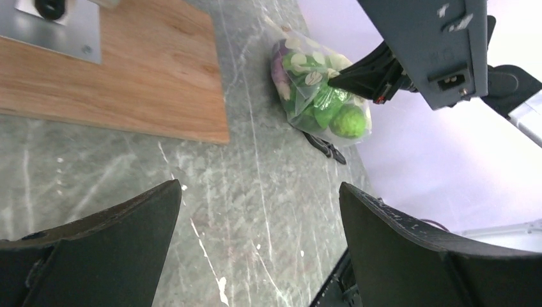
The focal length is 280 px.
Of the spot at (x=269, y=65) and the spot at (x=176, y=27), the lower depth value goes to the spot at (x=176, y=27).
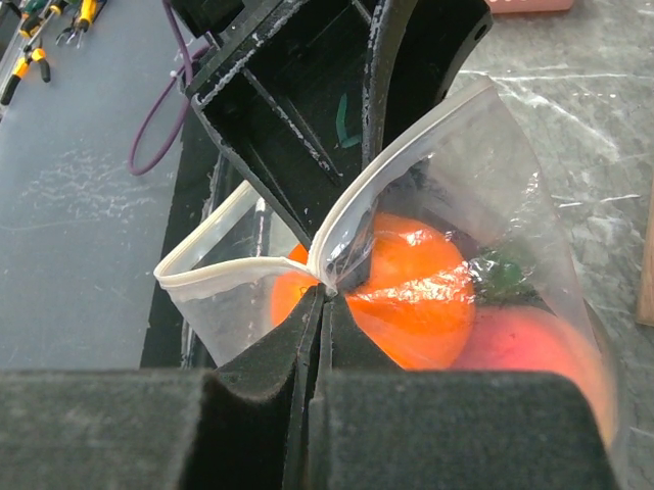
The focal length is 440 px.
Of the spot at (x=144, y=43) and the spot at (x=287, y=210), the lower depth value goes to the spot at (x=287, y=210).
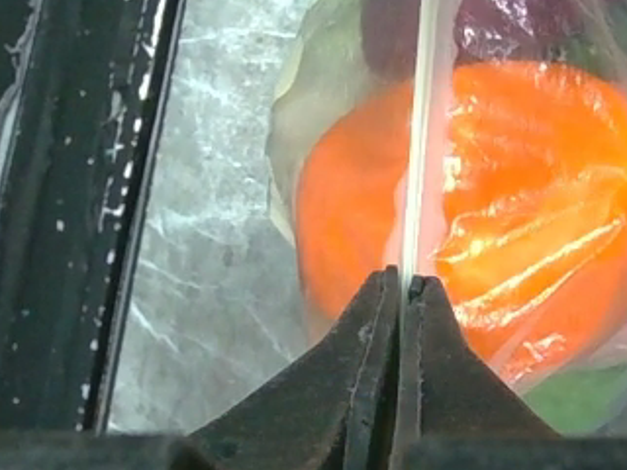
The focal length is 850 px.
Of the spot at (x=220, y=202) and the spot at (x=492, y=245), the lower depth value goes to the spot at (x=492, y=245).
